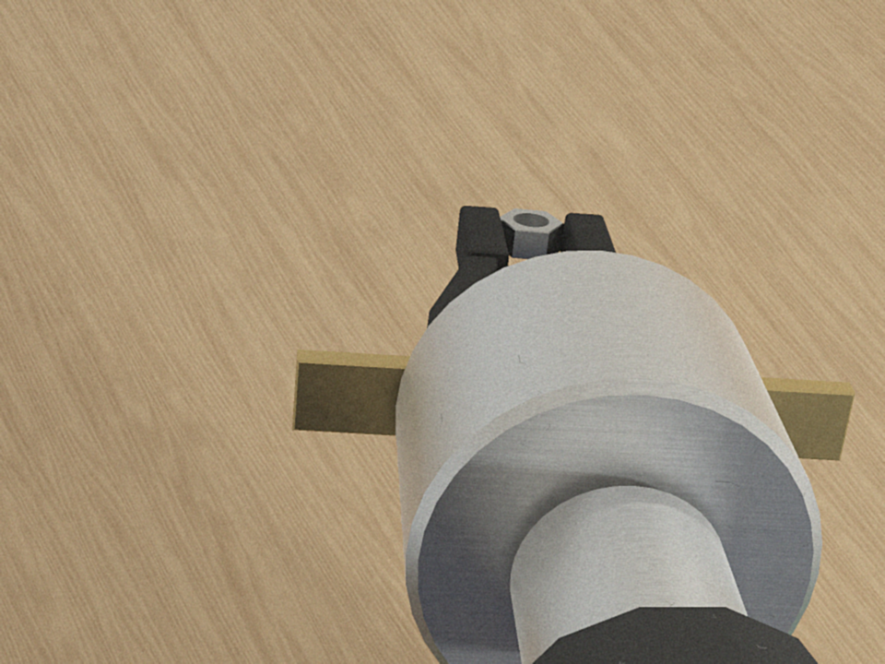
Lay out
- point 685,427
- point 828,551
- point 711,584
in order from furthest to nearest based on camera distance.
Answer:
point 828,551
point 685,427
point 711,584

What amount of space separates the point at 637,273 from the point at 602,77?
2036 mm

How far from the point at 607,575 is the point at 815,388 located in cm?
11.5

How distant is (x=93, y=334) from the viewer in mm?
2033

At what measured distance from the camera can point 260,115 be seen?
89.65 inches

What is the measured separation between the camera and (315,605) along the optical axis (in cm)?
183.3

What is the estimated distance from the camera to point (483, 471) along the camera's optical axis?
330 millimetres

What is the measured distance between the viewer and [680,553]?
1.021 feet

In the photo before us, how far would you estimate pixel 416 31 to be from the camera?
240.1 cm

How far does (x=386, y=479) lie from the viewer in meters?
1.938

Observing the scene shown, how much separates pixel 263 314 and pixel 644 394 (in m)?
1.764

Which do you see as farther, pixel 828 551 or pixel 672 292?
pixel 828 551

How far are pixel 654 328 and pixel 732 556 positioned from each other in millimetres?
47

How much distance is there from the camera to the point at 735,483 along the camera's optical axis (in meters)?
0.334

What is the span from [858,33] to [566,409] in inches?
88.88

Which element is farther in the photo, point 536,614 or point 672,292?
point 672,292

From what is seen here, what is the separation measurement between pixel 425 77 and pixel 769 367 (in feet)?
2.030

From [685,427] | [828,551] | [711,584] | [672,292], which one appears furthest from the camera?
[828,551]

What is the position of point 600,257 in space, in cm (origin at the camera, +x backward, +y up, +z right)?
(-37.6, 1.6, 3.4)

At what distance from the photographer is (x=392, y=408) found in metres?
0.396

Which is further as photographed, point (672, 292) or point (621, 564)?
point (672, 292)

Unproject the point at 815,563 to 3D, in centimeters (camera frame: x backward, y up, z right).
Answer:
(-34.4, -4.5, 7.3)

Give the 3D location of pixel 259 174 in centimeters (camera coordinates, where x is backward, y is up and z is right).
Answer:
(-221.1, 19.7, -22.9)
